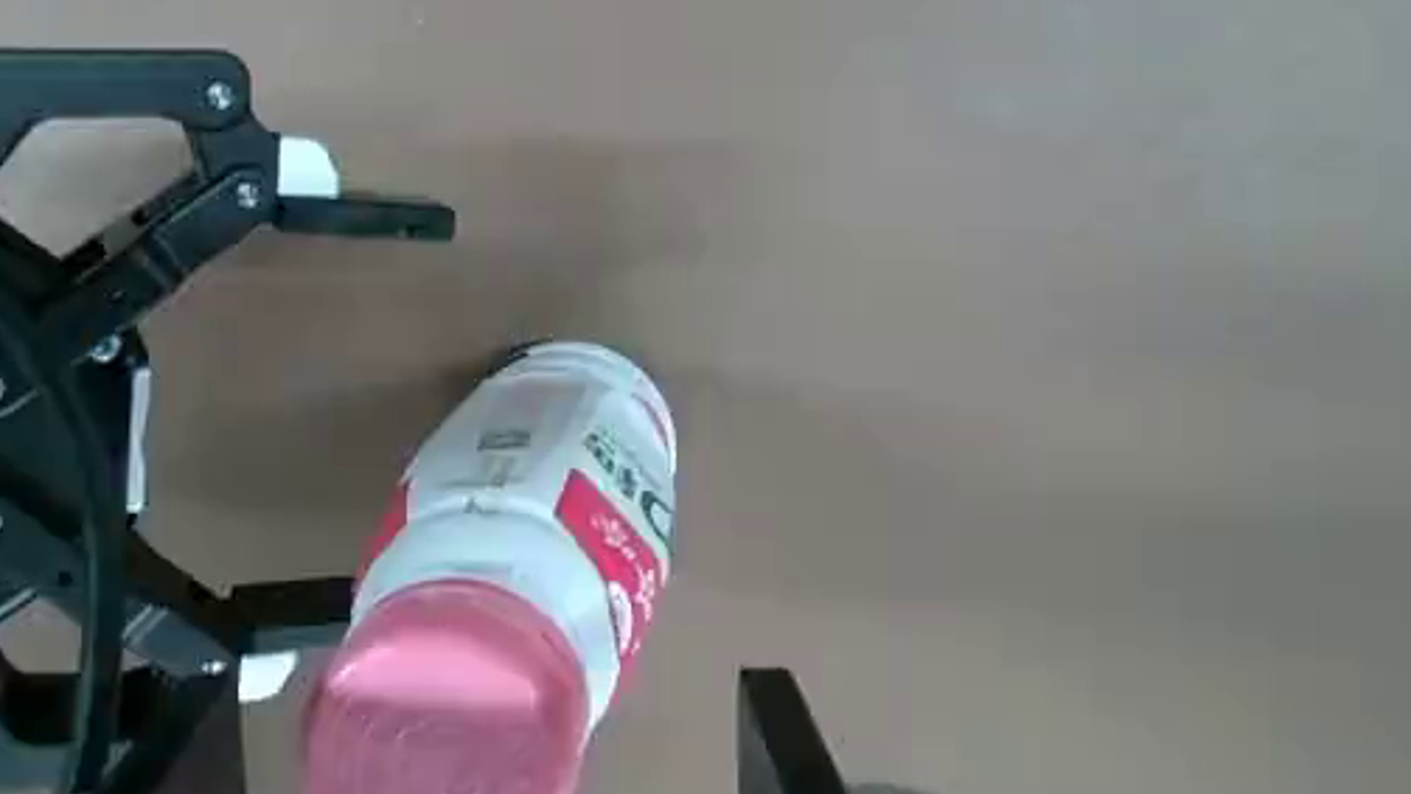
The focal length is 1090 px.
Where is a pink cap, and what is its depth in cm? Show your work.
Position in the image: (439, 739)
Endpoints: (304, 737), (584, 737)
Span in pixels = 584 − 304 = 280 px
Real span ≈ 3.9 cm
Depth = focal length × real span ÷ span in pixels = 1090 × 3.9 ÷ 280 = 15.2 cm
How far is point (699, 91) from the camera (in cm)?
32.9
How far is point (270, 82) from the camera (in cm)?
34.3
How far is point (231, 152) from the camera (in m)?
0.204
